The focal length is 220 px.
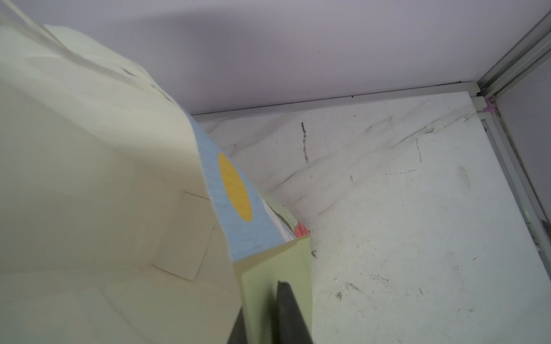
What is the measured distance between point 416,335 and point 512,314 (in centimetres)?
11.6

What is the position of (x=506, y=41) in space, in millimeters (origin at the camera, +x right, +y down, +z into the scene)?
(337, -179, 333)

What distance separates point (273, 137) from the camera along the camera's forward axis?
14.78 inches

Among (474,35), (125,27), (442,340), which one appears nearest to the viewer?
(125,27)

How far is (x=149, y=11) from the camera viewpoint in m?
0.241

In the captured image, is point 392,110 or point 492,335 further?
point 392,110

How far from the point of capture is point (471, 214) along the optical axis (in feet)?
1.044

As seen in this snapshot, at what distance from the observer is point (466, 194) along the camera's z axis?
327 millimetres

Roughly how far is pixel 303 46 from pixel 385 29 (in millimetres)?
106

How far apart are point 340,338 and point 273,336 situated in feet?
0.881

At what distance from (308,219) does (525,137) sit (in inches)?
14.71

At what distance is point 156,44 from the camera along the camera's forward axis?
10.99 inches

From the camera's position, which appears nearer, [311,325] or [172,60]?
[311,325]

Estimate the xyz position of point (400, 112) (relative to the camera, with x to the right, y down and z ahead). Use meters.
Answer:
(0.205, -0.093, 0.373)

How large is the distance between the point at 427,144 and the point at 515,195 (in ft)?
0.434

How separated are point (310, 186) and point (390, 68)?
8.52 inches

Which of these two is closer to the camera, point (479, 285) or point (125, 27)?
point (125, 27)

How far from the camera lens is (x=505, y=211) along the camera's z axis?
31.7 centimetres

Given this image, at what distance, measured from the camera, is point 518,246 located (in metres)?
0.303

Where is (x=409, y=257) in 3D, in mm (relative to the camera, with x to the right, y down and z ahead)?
(179, 107, 306)

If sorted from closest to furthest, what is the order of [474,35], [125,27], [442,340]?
[125,27], [442,340], [474,35]

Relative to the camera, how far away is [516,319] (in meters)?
0.279

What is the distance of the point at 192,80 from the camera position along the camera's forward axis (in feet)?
1.111
